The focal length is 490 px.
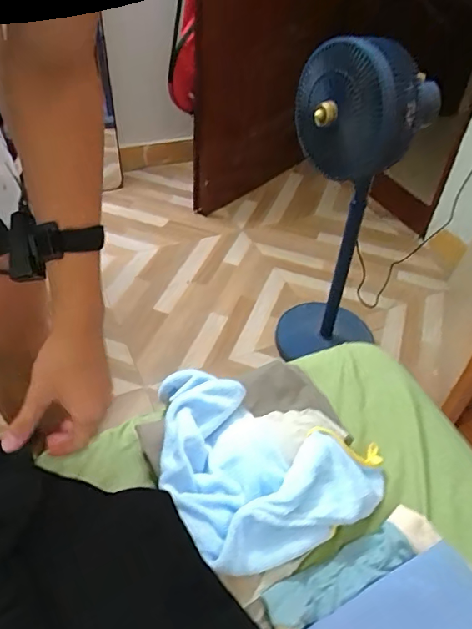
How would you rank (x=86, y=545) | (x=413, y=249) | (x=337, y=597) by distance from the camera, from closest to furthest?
(x=86, y=545), (x=337, y=597), (x=413, y=249)

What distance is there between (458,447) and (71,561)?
0.500m

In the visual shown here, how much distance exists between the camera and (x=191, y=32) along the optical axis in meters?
1.485

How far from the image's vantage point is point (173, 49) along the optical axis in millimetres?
1519

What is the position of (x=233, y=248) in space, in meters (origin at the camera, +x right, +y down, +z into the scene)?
(-0.007, -0.235, 1.742)

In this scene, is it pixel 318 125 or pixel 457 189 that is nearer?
pixel 318 125

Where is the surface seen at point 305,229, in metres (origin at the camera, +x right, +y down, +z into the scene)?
(0.250, -0.303, 1.765)

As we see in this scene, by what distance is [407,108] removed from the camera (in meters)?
0.849

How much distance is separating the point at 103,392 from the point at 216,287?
1126mm

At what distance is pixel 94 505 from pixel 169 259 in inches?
49.66

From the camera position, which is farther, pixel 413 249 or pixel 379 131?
pixel 413 249

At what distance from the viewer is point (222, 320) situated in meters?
1.503

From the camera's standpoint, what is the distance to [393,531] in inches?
22.83

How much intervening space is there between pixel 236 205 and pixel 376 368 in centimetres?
125.5

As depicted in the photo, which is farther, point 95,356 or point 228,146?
point 228,146

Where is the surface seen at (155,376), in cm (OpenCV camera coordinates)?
(-22.4, 17.3, 137.3)

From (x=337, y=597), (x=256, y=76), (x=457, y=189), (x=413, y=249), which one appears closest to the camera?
(x=337, y=597)

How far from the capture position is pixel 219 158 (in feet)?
5.737

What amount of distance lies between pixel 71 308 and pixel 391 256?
115.3cm

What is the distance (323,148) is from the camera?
90.6 cm

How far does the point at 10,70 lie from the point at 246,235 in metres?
1.346

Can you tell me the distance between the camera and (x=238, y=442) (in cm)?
61.5

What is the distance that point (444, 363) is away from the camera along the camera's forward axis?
126.5 centimetres
